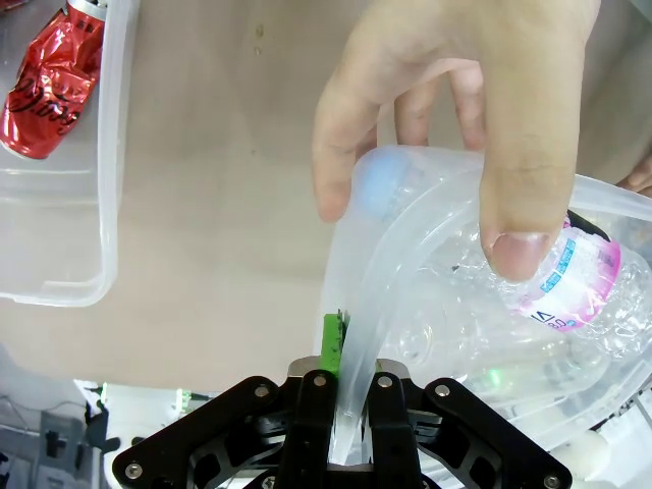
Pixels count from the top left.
Which of the surface at (55,364) and the surface at (128,430) is at the front, depth-wise?
=> The surface at (55,364)
Is the gap between the camera and the surface at (307,137) smaller than 12 centimetres? Return a boolean.
=> False
How far off is the surface at (129,143) from whoever took this picture, in centimetres?
=> About 24.8 centimetres
What's the camera depth reading for the surface at (88,227), in centimetres?
=> About 28.1 centimetres
Is it the case that the surface at (427,422) is closer to the camera than the surface at (18,319)? Return a boolean.
=> True
